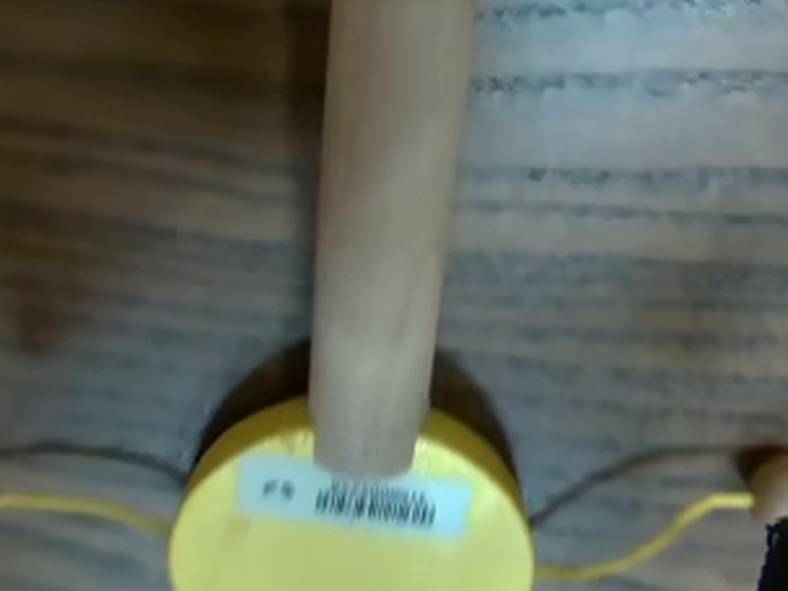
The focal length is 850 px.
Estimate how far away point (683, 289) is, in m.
0.110
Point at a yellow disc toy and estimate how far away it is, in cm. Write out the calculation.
Pixel: (351, 553)
Endpoints: (169, 537), (533, 570)
Size in pixels = sqrt((533 - 169)^2 + (570 - 537)^2) = 365 px
Actual size: about 4.9 cm
Depth = focal length * actual size / size in pixels = 850 * 4.9 / 365 = 11.4 cm
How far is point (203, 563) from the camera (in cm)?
11.4
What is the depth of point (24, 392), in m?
0.117
